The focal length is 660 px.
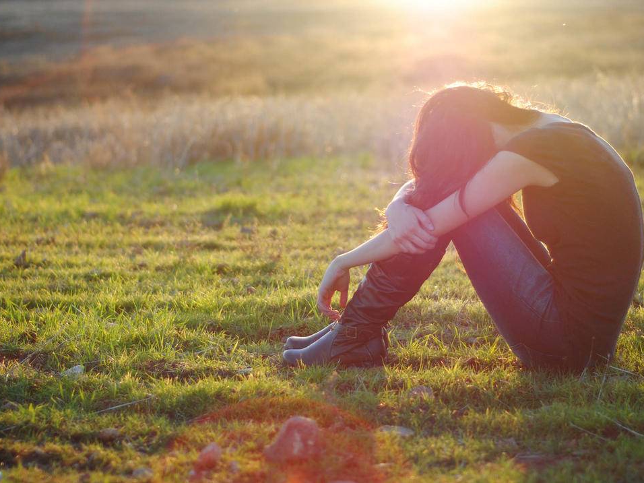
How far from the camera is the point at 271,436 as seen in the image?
115 inches

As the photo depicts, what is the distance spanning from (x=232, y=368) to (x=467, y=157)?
1751 mm

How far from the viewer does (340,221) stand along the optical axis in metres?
7.35

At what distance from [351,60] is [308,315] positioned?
105ft

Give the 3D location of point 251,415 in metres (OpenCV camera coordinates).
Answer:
(-0.34, 0.83, 3.17)

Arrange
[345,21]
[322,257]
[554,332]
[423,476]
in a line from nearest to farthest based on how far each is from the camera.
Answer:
[423,476]
[554,332]
[322,257]
[345,21]

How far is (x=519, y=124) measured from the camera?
3.08 meters

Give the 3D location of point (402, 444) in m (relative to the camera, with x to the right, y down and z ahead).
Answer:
(0.35, 0.88, 2.82)

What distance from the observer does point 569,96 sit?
12.8m

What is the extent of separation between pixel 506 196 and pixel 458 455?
1143mm

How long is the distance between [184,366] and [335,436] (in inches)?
47.3

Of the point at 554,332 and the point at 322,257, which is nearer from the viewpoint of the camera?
the point at 554,332

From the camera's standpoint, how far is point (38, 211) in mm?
7883

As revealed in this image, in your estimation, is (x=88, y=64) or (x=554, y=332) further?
(x=88, y=64)

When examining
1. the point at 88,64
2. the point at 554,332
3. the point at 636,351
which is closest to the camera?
the point at 554,332

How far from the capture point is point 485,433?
2899 millimetres

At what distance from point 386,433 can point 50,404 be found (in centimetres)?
166

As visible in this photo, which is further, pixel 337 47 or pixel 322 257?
pixel 337 47

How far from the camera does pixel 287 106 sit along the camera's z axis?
516 inches

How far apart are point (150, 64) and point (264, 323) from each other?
3126cm

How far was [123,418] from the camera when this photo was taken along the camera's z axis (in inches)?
124

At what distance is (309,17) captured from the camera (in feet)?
195

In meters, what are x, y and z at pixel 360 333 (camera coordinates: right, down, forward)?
(0.21, 0.50, 3.54)
